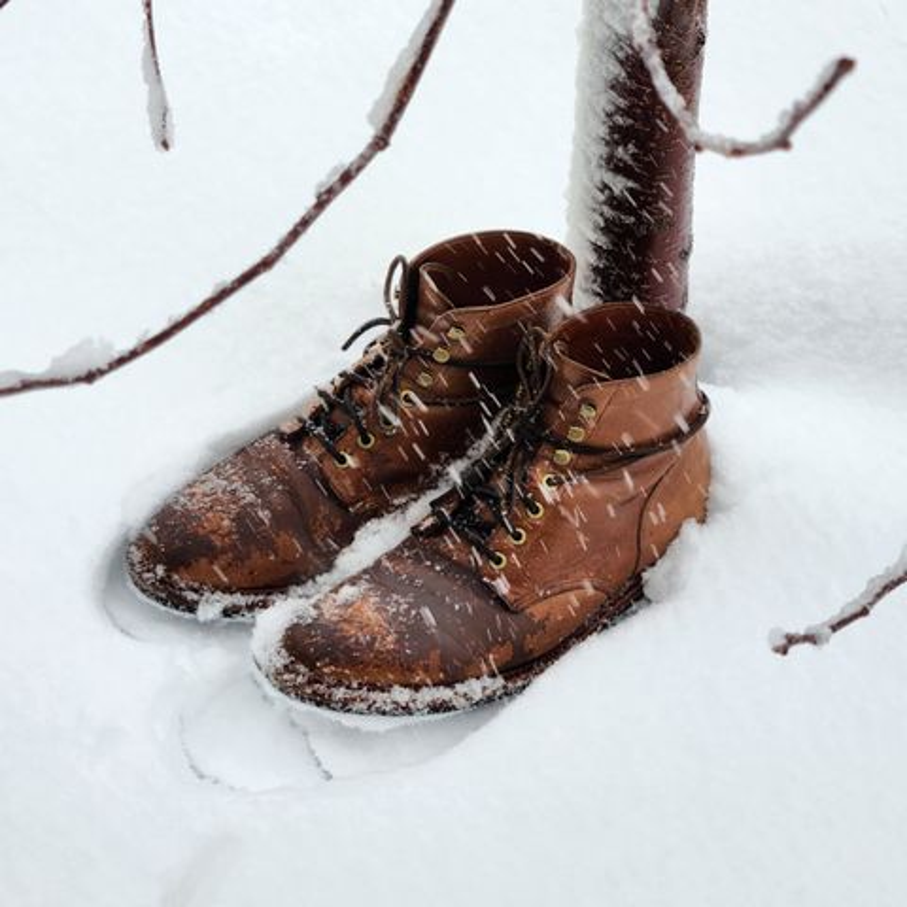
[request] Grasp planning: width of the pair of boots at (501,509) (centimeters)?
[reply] 22.1
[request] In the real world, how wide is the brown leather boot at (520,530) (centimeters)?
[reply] 11.5
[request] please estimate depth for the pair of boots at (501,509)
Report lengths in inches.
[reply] 39.3
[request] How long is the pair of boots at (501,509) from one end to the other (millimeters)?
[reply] 342
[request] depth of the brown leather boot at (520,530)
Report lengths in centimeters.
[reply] 98.8
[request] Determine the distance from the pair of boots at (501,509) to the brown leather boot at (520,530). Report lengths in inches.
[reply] 0.7
